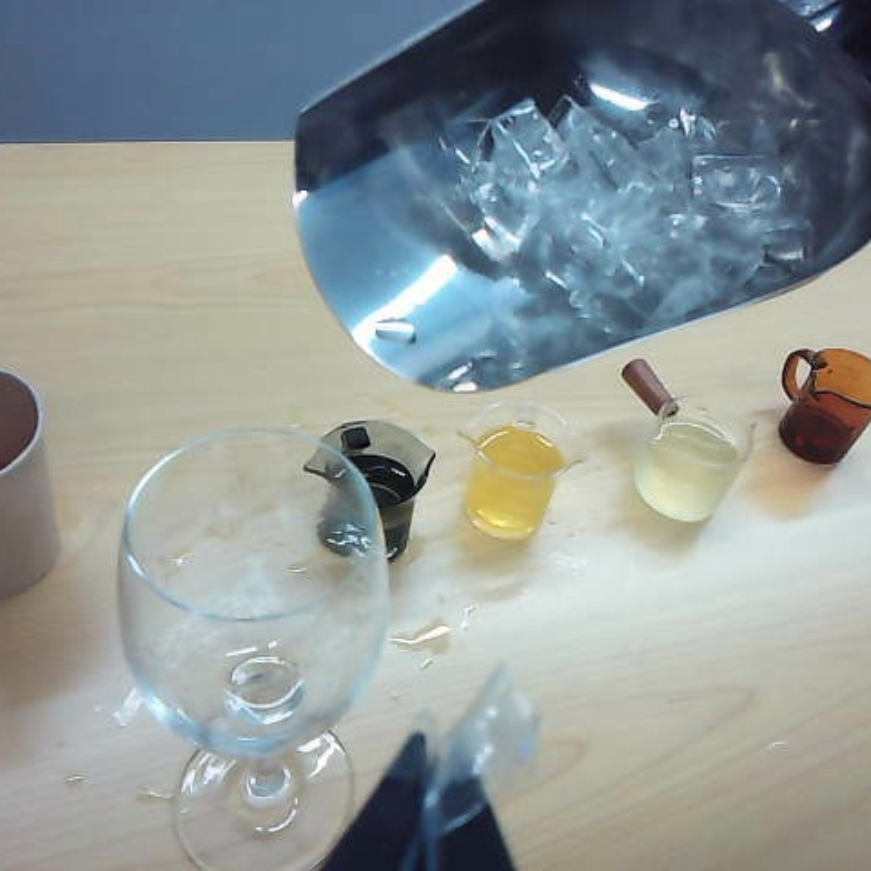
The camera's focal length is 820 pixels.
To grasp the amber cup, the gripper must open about 8 cm.
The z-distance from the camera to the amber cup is 55 cm.
